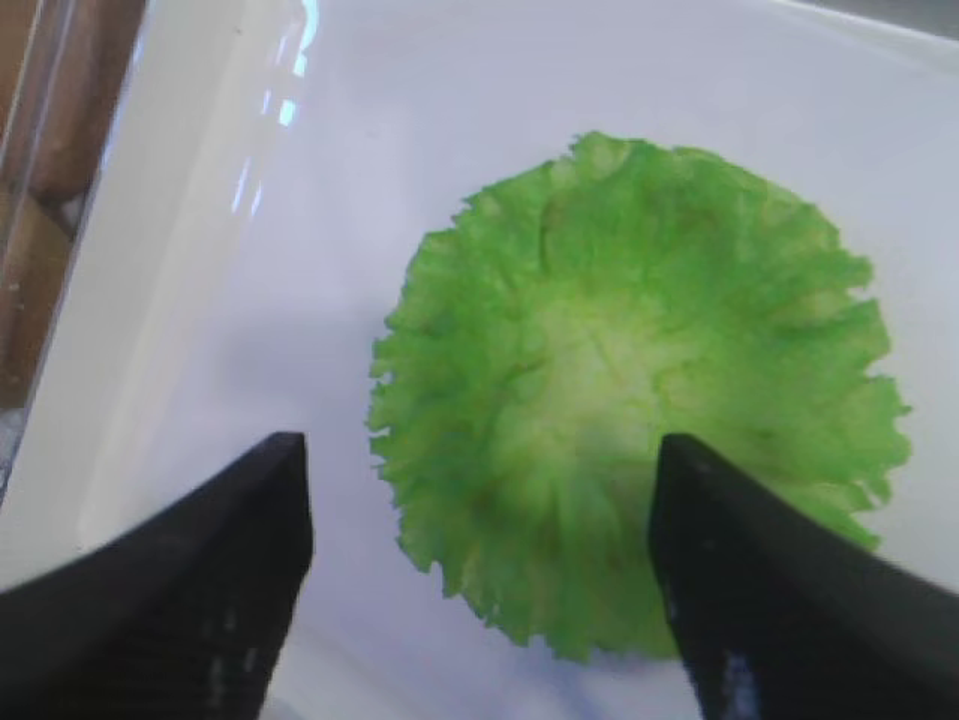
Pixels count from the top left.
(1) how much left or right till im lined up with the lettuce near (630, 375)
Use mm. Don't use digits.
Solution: Right by thirty-four millimetres.
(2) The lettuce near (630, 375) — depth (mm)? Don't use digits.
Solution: One hundred sixty-five millimetres.
